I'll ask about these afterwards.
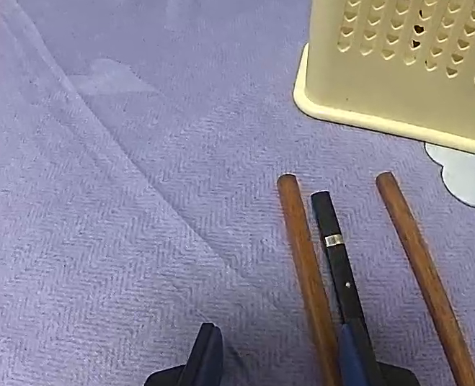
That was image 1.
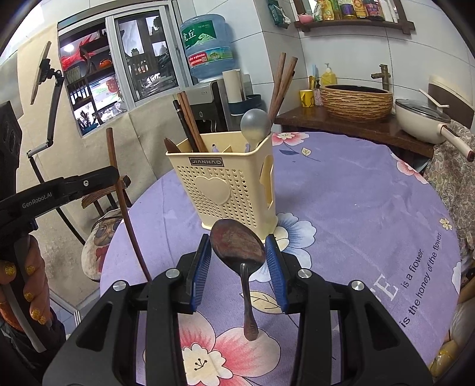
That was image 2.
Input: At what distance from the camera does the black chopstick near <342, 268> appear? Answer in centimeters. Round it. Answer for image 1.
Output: From the lens, the black chopstick near <342, 268> is about 14 cm away.
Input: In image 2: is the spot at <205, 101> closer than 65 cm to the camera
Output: no
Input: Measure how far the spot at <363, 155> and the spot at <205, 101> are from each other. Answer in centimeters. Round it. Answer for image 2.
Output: In the real scene, the spot at <363, 155> and the spot at <205, 101> are separated by 75 cm, point to point.
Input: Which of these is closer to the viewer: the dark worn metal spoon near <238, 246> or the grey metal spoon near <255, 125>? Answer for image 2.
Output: Looking at the dark worn metal spoon near <238, 246> and the grey metal spoon near <255, 125>, what sits nearer the lens is the dark worn metal spoon.
